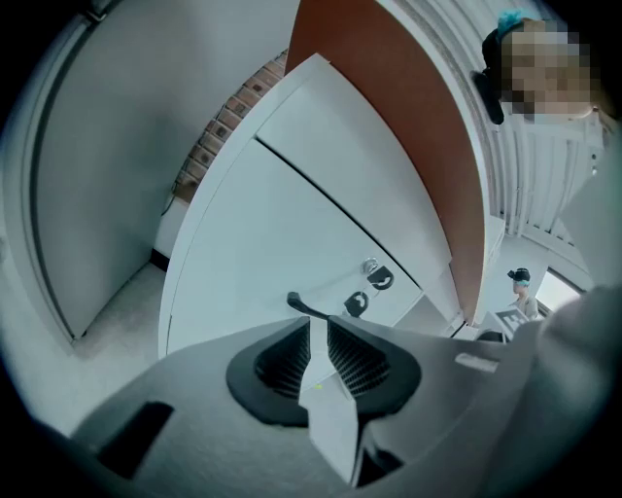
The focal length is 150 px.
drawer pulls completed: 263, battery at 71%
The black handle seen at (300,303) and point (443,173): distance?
About 6.5in.
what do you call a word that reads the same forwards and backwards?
a palindrome
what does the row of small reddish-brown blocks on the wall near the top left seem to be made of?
brick, by the look of it
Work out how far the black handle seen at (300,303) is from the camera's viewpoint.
About 4.8in.
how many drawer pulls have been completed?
263 drawer pulls
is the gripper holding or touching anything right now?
it looks like its black ribbed fingers are closed around or against a dark handle on the white cabinet, though it's hard to tell if it's a firm grip.
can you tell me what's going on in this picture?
it's a fisheye view from a gripper with black ribbed fingers, up close to a white cabinet with dark handles, with a grey door or panel on the left and a person with a blurred face at the top right.
